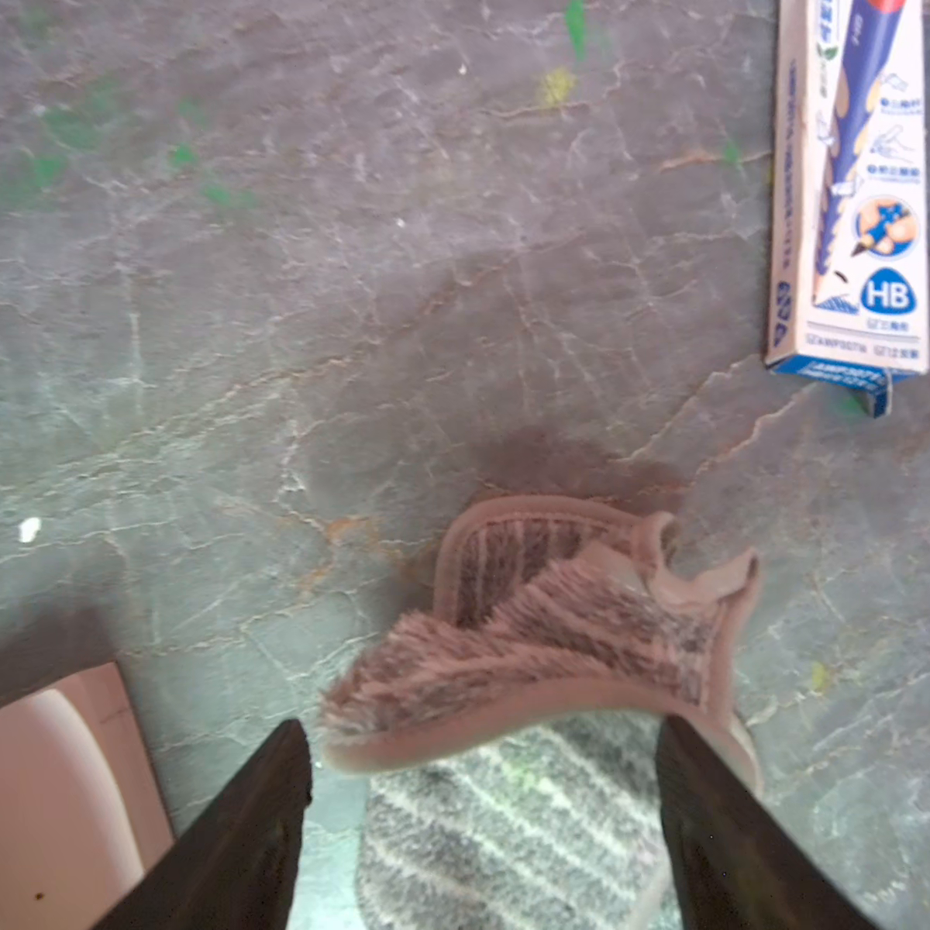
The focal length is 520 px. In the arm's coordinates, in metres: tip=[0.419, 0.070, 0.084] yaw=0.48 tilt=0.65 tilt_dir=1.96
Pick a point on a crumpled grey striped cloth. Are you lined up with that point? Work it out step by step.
Crumpled grey striped cloth: at (535, 644)
Where the gripper would land, going straight down: (477, 724)
Offset right in the image ≈ 0.014 m
Offset up in the image ≈ 0.014 m
Image right, in the arm's axes = (cos(yaw), sin(yaw)) = (cos(0.48), sin(0.48)) = (0.887, 0.462)
Image up, in the arm's axes = (-sin(yaw), cos(yaw)) = (-0.462, 0.887)
Move = offset right · image right + offset up · image up = 0.014 · (0.887, 0.462) + 0.014 · (-0.462, 0.887) = (0.006, 0.019) m
Target = tip + move = (0.419, 0.070) + (0.006, 0.019) = (0.425, 0.089) m
Distance to move = √(0.006² + 0.019²) = 0.01992 m
Lined up (within 0.02 m)? 0.01992 < 0.02, so yes
